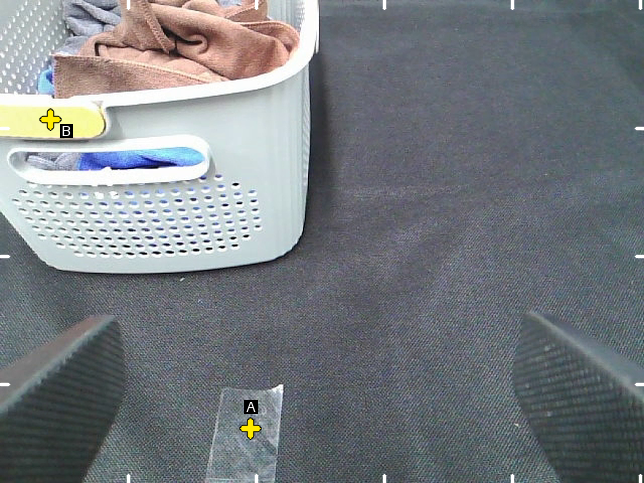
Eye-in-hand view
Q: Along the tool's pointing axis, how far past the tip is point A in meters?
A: 0.169 meters
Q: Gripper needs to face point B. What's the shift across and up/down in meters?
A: 0.144 meters left / 0.027 meters up
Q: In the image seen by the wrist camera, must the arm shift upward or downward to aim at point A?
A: down
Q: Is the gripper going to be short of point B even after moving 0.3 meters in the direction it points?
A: no
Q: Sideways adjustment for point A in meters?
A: 0.046 meters left
